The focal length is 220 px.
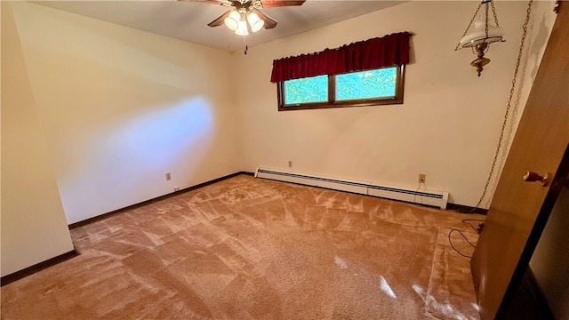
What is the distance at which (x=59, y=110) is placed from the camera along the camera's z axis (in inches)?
91.0

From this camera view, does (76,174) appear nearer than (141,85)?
Yes

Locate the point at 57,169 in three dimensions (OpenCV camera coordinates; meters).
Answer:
(-2.47, 0.10, 2.34)

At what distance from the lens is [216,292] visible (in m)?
1.47

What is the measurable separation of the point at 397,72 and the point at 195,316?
3100 millimetres

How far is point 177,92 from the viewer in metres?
3.31

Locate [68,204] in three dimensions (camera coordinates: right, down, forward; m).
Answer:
(-2.44, 0.51, 2.43)

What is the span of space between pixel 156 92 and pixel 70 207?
1.75 metres

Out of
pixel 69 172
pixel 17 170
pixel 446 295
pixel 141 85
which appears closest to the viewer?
pixel 446 295

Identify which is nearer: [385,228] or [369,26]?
[385,228]

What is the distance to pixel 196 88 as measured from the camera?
357 cm

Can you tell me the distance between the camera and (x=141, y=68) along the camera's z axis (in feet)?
9.52

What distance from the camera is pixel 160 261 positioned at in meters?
1.82

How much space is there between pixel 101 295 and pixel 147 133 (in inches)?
84.2

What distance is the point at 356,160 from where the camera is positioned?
3.11 meters

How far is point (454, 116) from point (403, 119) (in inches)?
19.8

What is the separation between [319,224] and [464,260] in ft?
3.98

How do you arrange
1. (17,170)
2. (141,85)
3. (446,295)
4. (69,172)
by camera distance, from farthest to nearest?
(141,85)
(69,172)
(17,170)
(446,295)

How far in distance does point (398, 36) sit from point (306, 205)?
2288 mm

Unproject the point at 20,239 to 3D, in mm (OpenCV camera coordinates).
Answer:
(-2087, 628, 1698)

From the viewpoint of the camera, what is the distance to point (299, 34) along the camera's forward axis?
10.7ft

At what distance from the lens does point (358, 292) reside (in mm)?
1427
